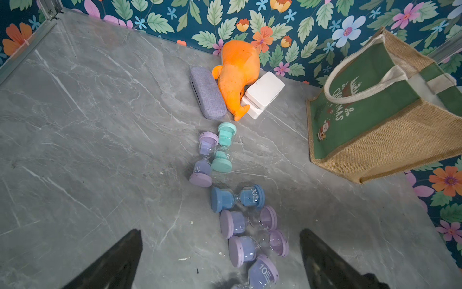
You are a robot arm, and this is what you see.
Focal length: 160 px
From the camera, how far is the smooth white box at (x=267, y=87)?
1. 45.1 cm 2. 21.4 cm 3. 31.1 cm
1. 45.1 cm
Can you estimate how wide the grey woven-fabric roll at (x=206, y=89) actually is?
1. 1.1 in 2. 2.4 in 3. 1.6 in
2. 2.4 in
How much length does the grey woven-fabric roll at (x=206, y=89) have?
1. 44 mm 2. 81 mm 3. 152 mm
3. 152 mm
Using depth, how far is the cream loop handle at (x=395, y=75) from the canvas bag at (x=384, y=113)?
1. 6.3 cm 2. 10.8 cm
1. 6.3 cm
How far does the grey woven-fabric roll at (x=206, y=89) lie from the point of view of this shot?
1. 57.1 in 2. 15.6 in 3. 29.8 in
2. 15.6 in
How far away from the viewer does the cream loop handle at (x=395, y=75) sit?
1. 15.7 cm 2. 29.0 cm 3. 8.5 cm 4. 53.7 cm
2. 29.0 cm
